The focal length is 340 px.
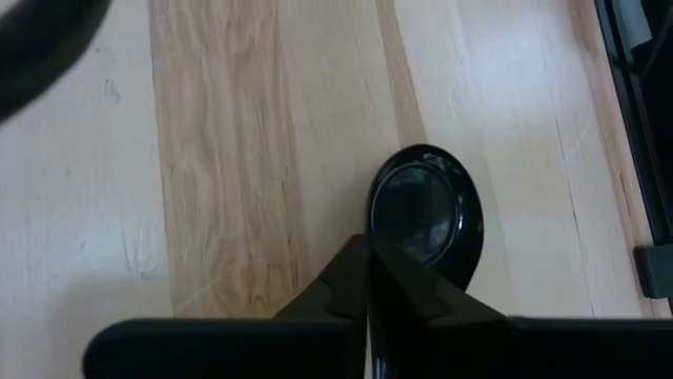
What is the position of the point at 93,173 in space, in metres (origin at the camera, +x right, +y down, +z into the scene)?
(-0.078, -0.006, 0.106)

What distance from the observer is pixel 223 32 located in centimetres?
12.6

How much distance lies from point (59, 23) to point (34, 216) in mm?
63

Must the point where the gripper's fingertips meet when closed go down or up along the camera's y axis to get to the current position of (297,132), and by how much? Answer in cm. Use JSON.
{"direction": "up", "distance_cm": 4.2}

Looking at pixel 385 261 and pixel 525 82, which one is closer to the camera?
pixel 385 261

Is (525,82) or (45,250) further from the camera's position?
(525,82)

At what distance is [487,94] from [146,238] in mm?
154

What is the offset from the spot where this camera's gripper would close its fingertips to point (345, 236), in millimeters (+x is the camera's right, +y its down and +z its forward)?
(-8, -3, 19)

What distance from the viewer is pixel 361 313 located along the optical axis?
62mm

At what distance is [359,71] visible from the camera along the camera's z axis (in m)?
0.141

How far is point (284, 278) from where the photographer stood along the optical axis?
11.9 cm

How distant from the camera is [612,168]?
17.8 centimetres

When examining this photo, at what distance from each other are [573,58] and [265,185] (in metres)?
0.179

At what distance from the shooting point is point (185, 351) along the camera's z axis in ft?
0.117

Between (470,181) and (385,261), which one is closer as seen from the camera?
(385,261)

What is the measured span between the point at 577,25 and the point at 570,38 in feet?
0.038

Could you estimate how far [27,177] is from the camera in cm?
10.1

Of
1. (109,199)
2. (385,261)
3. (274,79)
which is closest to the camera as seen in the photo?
(385,261)

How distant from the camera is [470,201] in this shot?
13.1 cm

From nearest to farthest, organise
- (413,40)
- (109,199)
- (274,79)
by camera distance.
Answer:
(109,199) < (274,79) < (413,40)

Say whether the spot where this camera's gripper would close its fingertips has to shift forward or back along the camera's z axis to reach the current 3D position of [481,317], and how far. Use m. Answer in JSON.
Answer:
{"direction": "back", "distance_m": 0.052}

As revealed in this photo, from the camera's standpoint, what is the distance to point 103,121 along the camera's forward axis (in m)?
0.109

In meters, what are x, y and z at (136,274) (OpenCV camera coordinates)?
(-0.063, 0.025, 0.106)

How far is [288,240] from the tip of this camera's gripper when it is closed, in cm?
3.1

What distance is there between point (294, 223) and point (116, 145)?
0.209ft

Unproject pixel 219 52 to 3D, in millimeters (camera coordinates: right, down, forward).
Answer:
(-44, -52, 124)

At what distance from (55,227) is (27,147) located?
0.026 meters
